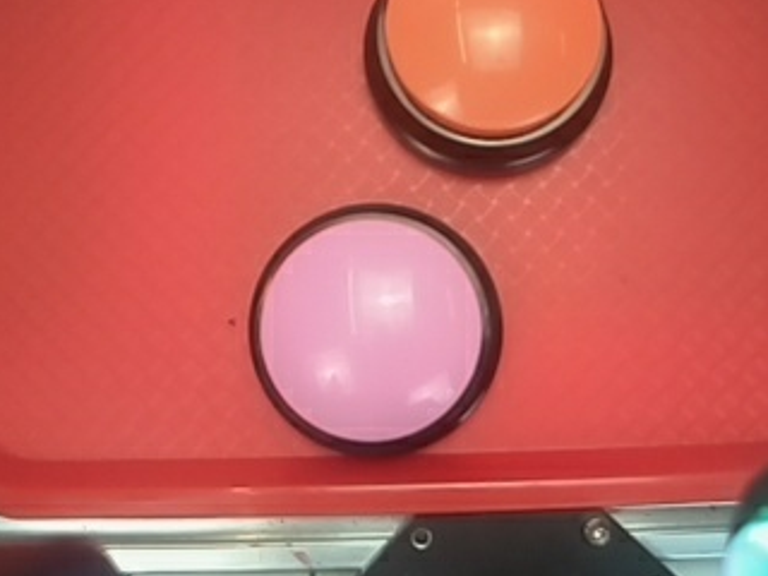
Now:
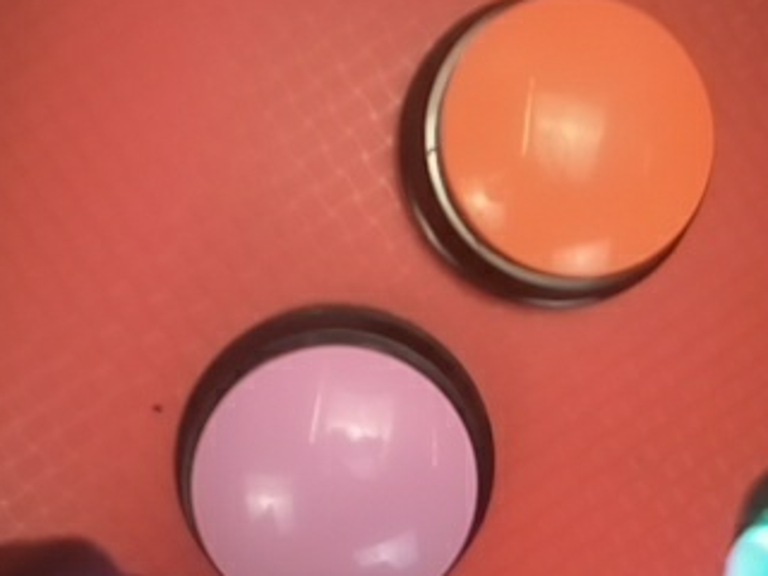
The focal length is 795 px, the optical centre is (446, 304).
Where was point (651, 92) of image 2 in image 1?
out of view
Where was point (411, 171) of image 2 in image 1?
[380, 94]
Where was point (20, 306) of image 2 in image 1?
[116, 267]
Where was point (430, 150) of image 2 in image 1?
[388, 71]
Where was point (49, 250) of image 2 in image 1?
[129, 221]
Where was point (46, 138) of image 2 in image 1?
[111, 140]
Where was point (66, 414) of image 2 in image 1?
[165, 340]
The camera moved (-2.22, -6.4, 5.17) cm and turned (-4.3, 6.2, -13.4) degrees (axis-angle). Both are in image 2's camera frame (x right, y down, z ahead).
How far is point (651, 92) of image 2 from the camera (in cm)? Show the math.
Same point in image 1: out of view, so can't triangulate
Depth ≈ 19.5 cm
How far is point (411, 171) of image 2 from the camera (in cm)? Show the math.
Same point in image 1: (380, 94)
Lens distortion: small
With the camera's turn undone = (380, 94) rotated by (4.3, -6.2, 13.4) degrees = (350, 6)
Disparity in y = 6 − 171 = -165 px
Pixels from centre = 6 − 304 = -298 px
Depth = (focal length × move down − pixels from centre × move ahead) / disparity = (795 × (-6.4) − (-298) × 5.17) / (-165) = (-5088 − (-1540.66)) / (-165) = -3547.34 / (-165) = 21.5 cm
